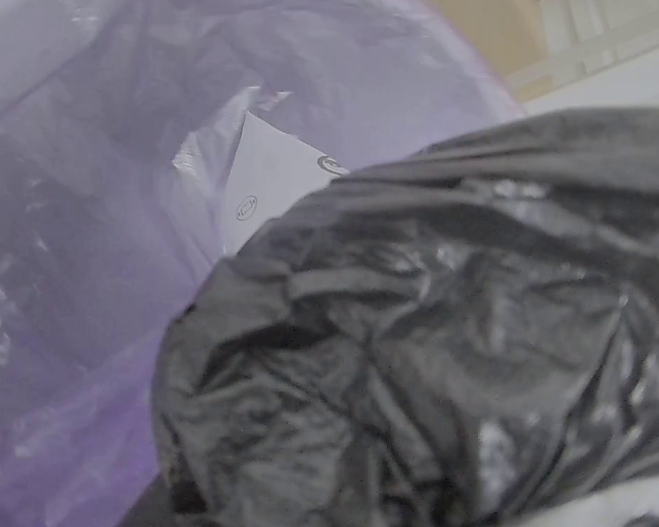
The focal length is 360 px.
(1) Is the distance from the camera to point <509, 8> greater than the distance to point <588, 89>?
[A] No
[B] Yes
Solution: B
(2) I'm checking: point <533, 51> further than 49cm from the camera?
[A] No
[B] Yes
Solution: B
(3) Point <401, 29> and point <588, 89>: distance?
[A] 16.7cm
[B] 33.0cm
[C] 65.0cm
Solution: A
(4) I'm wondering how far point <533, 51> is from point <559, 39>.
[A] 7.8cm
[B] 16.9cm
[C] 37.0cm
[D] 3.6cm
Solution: A
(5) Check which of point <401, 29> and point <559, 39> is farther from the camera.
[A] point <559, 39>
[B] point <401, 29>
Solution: A
